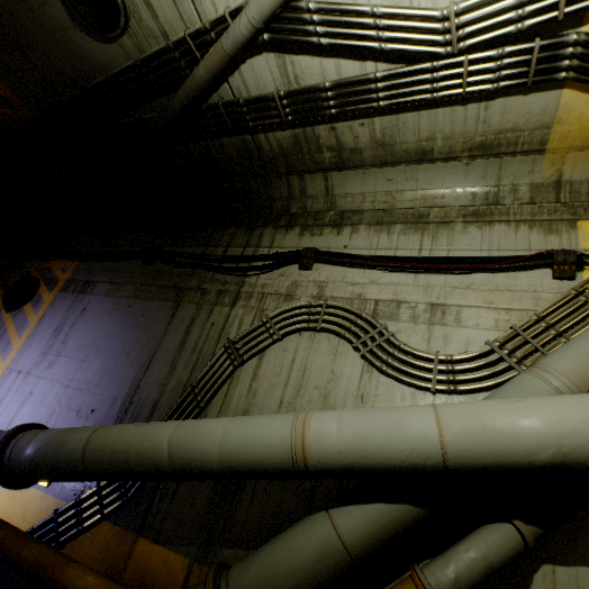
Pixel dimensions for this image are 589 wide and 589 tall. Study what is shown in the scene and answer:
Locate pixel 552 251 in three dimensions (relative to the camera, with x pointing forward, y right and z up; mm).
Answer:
(4097, 2863, 468)

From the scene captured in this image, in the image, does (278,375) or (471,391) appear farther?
(278,375)

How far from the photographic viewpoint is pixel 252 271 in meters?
5.48

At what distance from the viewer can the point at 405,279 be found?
458cm

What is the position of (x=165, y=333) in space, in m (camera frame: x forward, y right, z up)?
(5.31, -1.93, -0.59)

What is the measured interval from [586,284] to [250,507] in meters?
4.15

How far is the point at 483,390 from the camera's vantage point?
354cm

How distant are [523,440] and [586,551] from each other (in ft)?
4.66

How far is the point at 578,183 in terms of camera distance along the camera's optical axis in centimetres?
452

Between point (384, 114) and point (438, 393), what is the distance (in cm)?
341

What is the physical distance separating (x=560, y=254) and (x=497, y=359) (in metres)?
1.44

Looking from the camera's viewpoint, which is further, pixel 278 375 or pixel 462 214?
pixel 462 214

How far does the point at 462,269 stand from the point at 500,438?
2.51 meters

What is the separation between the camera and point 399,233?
5.03m

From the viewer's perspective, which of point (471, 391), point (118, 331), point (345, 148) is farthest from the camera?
point (118, 331)

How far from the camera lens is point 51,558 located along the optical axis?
9.32ft

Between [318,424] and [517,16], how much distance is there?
13.1 feet

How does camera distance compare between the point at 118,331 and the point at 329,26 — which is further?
the point at 118,331

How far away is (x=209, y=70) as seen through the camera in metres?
4.44

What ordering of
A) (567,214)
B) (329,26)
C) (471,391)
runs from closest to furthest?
(471,391), (329,26), (567,214)

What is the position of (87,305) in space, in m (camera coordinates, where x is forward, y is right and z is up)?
(6.26, -3.67, -0.20)

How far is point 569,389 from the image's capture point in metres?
2.74

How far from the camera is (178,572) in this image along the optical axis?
3.45 metres
